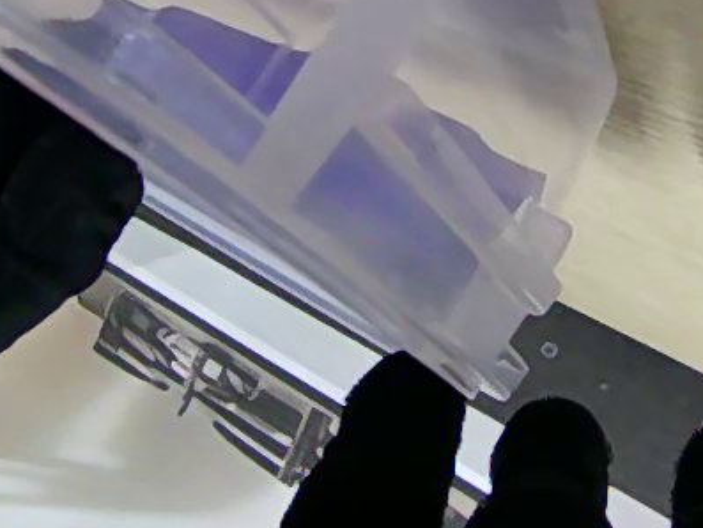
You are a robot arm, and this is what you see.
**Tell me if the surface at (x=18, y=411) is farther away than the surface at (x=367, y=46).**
yep

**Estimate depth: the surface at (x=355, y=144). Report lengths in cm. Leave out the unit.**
10.6

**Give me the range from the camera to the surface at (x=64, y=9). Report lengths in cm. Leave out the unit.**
8.6

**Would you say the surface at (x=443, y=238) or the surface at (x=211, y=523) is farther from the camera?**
surface at (x=211, y=523)

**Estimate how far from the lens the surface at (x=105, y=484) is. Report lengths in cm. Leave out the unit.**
53.5

